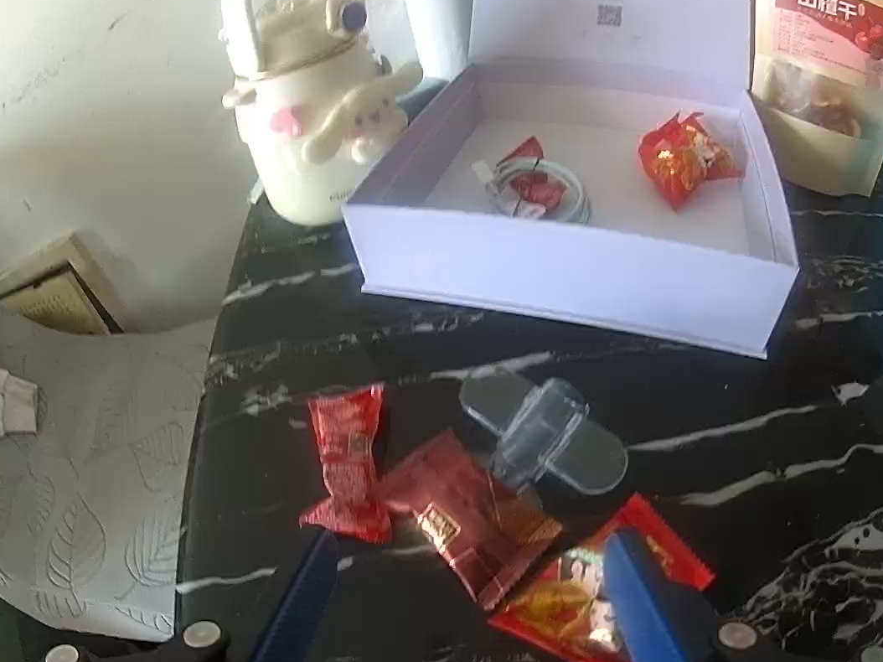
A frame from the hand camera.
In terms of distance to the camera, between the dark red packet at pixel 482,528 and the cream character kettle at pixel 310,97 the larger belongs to the cream character kettle.
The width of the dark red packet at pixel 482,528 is 3 centimetres.
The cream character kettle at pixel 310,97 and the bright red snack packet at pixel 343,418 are 18 centimetres apart.
